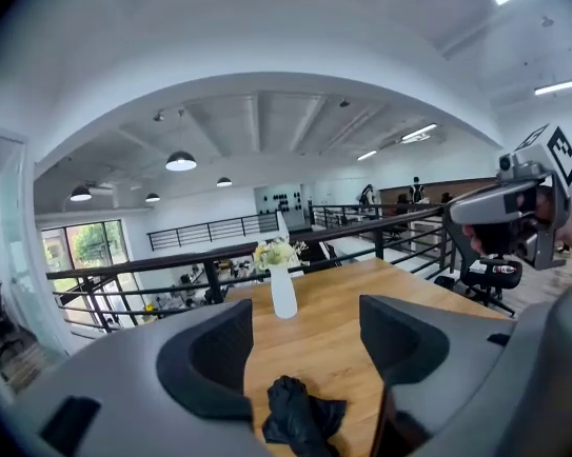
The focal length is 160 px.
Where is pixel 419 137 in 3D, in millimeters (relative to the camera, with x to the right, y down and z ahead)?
(4024, -2785, 3453)

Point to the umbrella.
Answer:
(303, 430)

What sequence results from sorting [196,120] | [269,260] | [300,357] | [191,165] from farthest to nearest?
[196,120] > [191,165] > [269,260] > [300,357]

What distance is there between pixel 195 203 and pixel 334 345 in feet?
23.941

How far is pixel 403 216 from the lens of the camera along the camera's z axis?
1190 mm

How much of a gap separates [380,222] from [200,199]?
22.832 ft

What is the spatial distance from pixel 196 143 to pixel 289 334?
17.793ft

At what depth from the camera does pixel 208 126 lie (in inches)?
138.23

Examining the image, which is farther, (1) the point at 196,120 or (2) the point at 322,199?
(2) the point at 322,199

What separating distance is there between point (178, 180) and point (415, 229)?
7.711 metres

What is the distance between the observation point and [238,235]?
6.938 meters

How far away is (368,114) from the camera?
10.576 ft

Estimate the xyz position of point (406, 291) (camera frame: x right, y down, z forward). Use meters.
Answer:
(0.557, 0.303, 0.603)

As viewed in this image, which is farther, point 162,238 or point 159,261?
point 162,238

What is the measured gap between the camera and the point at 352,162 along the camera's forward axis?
6520mm

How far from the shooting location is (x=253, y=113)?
3278 millimetres

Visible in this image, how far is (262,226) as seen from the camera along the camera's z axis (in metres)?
7.160

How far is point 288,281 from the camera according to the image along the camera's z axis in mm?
611
